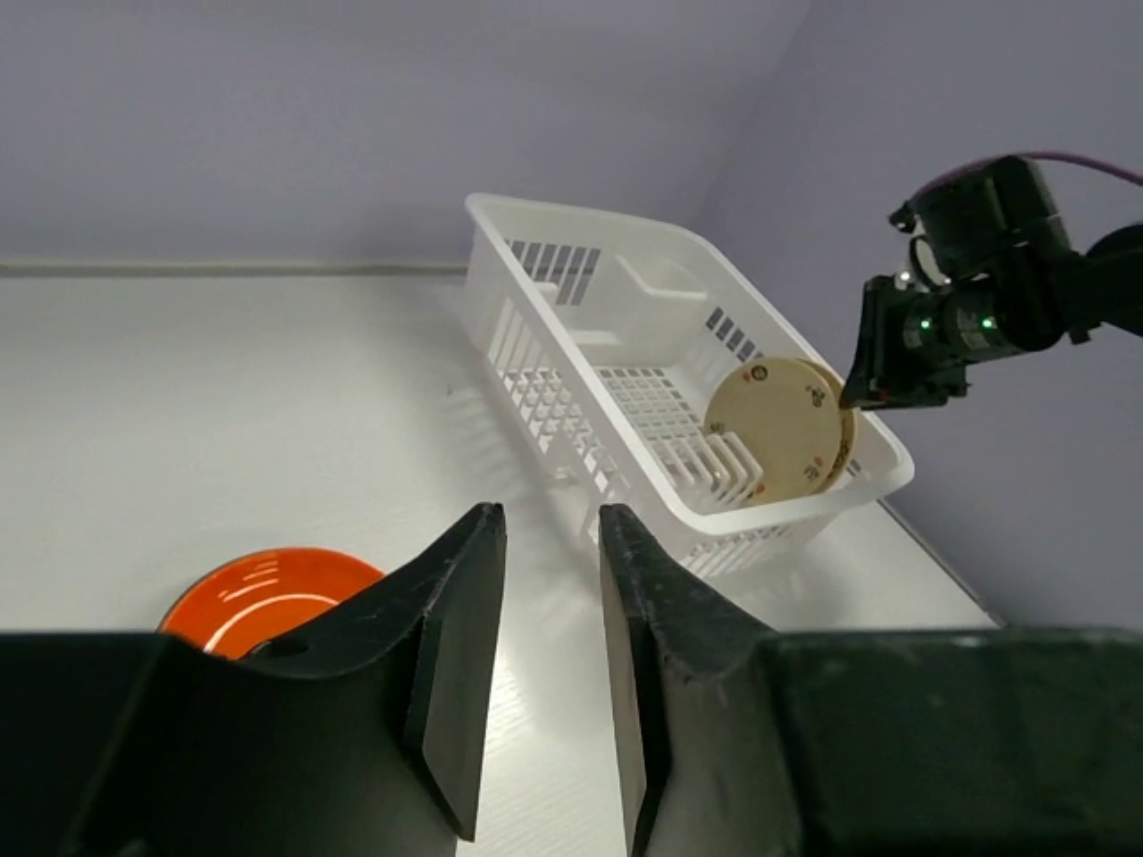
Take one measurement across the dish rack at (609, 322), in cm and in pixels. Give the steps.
Real size ≈ 42.5 cm
Edge pixels: (574, 208), (777, 552)
Size in the image = √((777 - 574)² + (552 - 208)²) = 399 px
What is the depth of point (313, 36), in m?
0.63
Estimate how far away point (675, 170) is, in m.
1.02
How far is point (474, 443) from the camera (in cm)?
65.6
